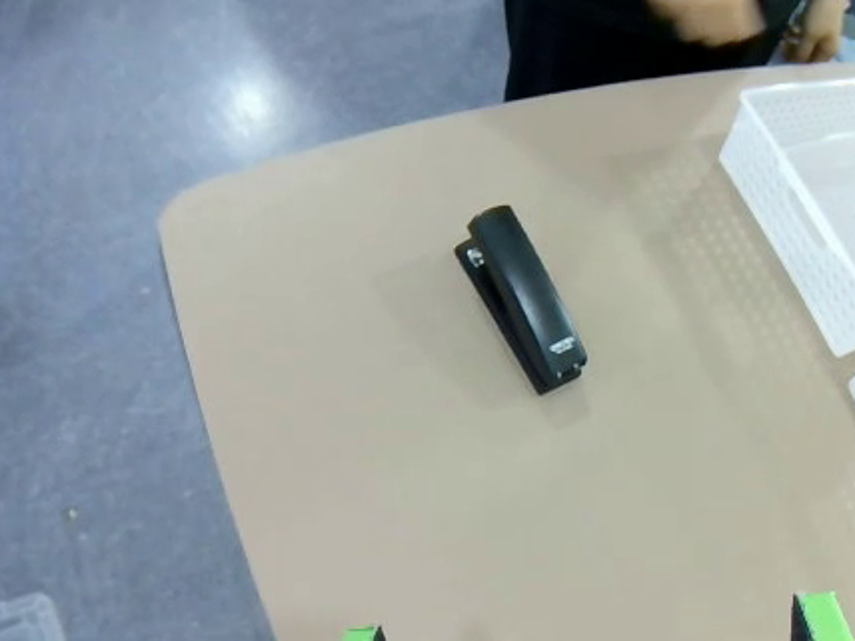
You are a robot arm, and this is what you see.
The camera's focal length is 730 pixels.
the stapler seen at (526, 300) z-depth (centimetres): 43.5
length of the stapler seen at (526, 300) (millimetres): 119
